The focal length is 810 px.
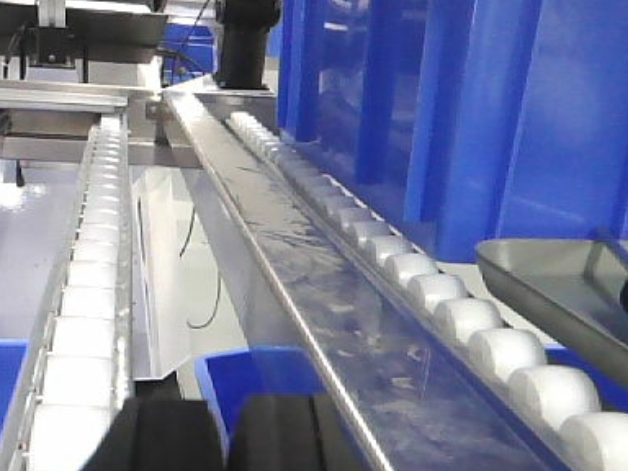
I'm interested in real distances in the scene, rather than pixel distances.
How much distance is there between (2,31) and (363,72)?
100.1 cm

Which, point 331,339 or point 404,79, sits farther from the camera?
point 404,79

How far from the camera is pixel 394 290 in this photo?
41.5 cm

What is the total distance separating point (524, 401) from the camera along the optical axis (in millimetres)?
297

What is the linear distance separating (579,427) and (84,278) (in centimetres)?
21.3

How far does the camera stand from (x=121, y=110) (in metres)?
0.924

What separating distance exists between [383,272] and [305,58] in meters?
0.331

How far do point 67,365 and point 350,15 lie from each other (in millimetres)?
377

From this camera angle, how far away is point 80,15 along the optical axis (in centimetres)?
129.0

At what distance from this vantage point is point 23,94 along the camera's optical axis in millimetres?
928

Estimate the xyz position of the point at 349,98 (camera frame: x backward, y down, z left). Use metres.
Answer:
(-0.586, -0.098, -0.025)

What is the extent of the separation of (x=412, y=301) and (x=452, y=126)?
0.289ft

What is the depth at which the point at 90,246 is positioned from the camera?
0.403 metres

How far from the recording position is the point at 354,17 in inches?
22.52

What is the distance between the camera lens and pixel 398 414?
21.8 cm

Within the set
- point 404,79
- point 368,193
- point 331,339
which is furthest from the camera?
point 368,193

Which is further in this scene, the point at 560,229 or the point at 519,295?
the point at 560,229

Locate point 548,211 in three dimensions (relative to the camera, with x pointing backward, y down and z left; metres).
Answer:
(-0.419, -0.012, -0.116)

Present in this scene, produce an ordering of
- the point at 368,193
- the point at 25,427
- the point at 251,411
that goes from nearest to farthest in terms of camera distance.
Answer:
the point at 251,411
the point at 25,427
the point at 368,193

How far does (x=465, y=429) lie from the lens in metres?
0.214

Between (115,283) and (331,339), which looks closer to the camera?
(331,339)

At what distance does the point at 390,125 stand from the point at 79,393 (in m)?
0.299

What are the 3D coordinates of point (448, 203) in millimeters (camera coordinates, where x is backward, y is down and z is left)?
(-414, -16, -67)
